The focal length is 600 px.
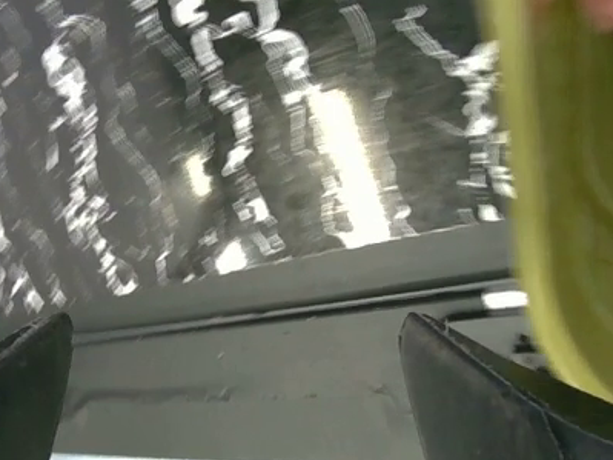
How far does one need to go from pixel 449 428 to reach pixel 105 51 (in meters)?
0.390

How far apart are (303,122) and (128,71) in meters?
0.140

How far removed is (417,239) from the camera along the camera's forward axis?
0.376m

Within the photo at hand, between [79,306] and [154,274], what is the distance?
10.5 centimetres

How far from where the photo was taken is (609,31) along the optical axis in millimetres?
279

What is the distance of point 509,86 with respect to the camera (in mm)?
172

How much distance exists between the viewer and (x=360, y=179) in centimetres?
37.7

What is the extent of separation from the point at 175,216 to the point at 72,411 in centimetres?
26.6

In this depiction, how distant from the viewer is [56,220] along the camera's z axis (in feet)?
1.656

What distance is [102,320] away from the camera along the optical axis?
0.521 m

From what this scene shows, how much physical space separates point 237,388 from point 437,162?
0.783ft

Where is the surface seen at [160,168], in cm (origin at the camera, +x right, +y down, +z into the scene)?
(-10.8, -4.5, 43.8)

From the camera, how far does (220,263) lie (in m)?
0.443

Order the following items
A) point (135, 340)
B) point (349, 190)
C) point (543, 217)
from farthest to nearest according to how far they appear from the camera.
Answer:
point (135, 340) → point (349, 190) → point (543, 217)

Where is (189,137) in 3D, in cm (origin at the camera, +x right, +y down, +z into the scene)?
(-8.3, -6.5, 41.9)

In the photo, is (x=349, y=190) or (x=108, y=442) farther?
(x=108, y=442)

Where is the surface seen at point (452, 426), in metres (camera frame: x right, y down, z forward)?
(0.028, 0.038, 0.119)

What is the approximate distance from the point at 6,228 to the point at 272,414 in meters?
0.302

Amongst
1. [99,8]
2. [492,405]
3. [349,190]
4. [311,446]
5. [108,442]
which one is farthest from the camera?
[108,442]

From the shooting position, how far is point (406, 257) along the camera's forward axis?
0.384m

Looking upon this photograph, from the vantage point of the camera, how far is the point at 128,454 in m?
0.556

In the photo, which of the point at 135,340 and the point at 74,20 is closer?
the point at 74,20

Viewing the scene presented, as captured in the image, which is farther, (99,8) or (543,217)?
(99,8)
